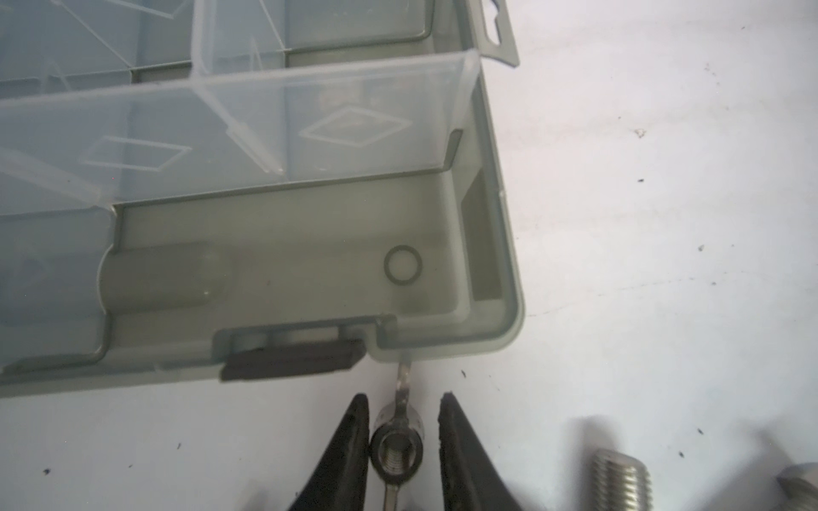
left/right + up/down from the gripper axis to the silver wing nut at (x=396, y=447)
In m, please. Answer in a sentence. To face the silver wing nut at (x=396, y=447) head-on, the hand should translate 0.002 m to the left and 0.006 m down.
Is the grey organiser box at (x=509, y=265) leftward or rightward of the gripper? Answer in a sentence. Measured against the claw, the grey organiser box at (x=509, y=265) lies right.
how far up or down should you move the gripper, in its own frame, to line up on the grey organiser box at (x=509, y=265), in m? Answer in a sentence. The gripper's vertical error to the grey organiser box at (x=509, y=265), expressed in its own frame, is 0.052 m up.
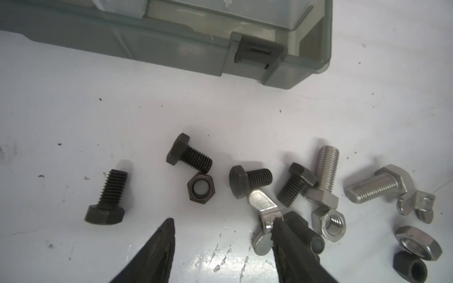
Is the wing nut at (x=263, y=208) leftward or rightward of the gripper? Answer in a sentence. Measured against the claw, the wing nut at (x=263, y=208) lies right.
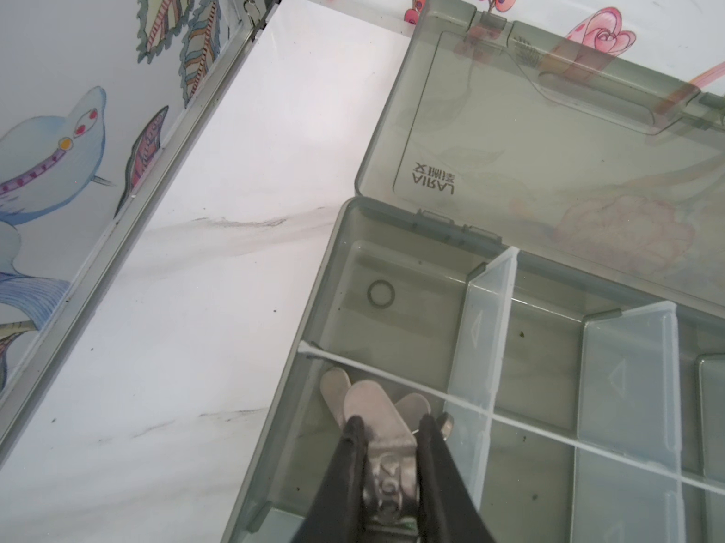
Is the containers at (x=409, y=324) leftward or rightward of the gripper? Tell me briefly. Measured against the claw, the containers at (x=409, y=324) lie right.
